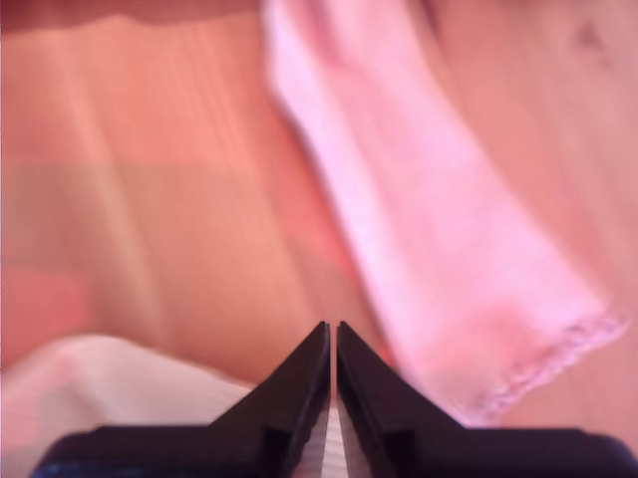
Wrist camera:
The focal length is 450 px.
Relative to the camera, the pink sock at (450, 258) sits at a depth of 175 millimeters.
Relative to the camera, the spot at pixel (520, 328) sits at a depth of 178 millimeters.
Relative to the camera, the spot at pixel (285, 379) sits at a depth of 95 millimeters.
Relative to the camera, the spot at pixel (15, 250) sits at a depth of 140 millimeters.
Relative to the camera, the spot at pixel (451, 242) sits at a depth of 176 millimeters.
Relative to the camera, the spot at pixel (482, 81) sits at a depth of 196 millimeters.
